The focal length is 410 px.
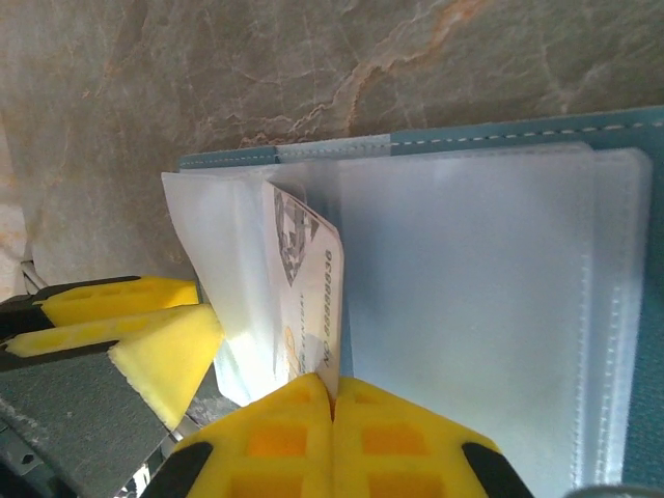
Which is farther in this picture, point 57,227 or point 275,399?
point 57,227

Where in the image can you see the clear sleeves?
[467, 311]

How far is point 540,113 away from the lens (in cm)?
7.3

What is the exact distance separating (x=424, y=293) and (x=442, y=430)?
3.2 cm

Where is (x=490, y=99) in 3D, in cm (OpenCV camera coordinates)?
(3.0, -2.9, 7.9)

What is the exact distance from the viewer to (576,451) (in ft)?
0.250

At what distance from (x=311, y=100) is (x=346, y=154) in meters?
0.020

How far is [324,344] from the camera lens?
0.090 m

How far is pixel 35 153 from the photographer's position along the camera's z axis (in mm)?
355

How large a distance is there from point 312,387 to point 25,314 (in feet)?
0.433

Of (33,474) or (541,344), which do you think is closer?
(541,344)

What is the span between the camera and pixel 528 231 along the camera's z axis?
73mm

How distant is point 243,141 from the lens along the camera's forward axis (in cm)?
13.7

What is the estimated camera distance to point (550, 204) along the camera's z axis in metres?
0.070

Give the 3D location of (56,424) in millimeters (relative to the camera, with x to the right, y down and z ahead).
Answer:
(-82, 53, 118)

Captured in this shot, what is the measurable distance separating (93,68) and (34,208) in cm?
26.3

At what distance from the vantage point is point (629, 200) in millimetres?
63

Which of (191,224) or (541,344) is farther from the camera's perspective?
(191,224)
